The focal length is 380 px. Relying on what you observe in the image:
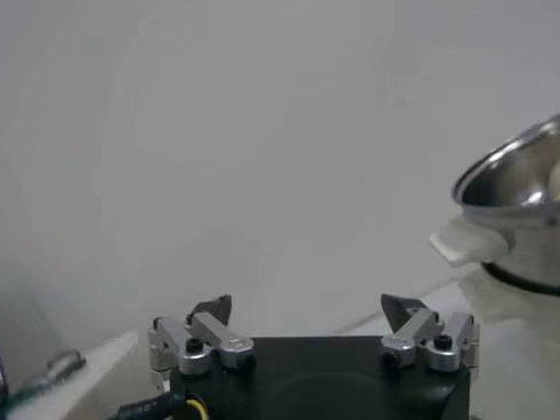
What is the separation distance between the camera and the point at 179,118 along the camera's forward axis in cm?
66.6

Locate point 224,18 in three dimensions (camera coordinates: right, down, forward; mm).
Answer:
(-94, -322, 635)

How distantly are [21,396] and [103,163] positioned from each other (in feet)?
1.290

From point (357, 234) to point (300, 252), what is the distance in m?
0.108

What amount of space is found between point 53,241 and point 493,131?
0.826 meters

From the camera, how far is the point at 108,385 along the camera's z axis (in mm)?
765

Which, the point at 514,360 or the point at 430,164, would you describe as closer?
the point at 514,360

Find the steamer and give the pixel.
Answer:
[558, 194]

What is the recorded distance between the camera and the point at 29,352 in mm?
772

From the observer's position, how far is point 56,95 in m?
0.681

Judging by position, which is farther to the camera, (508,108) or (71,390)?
(508,108)

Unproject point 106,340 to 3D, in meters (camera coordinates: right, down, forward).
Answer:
(-0.346, 0.261, 0.750)

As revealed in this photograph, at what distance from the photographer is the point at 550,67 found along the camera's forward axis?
59.2 cm

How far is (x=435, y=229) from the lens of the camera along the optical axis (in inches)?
25.85

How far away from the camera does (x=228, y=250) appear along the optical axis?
0.697 meters

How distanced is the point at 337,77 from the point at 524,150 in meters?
0.317

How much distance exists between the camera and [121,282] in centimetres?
72.7

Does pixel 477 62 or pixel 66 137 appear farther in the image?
pixel 66 137
